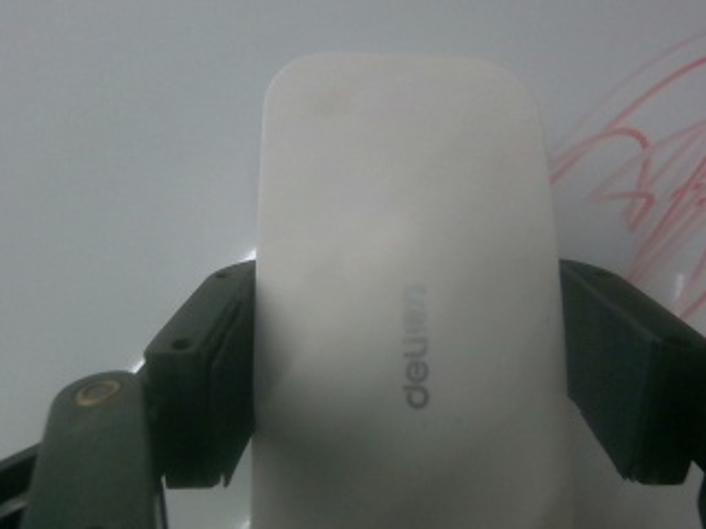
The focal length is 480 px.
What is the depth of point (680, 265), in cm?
12.6
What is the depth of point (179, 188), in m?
0.124
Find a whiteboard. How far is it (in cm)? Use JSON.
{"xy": [78, 104], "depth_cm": 12.6}
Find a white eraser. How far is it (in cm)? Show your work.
Location: (411, 391)
Endpoints: (259, 292), (559, 292)
Apparent span = 559 - 259 = 300 px
Real span ≈ 5.7 cm
Distance from the camera = focal length · real span / apparent span = 480 · 5.7 / 300 = 9.1 cm
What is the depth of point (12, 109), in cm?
12.5
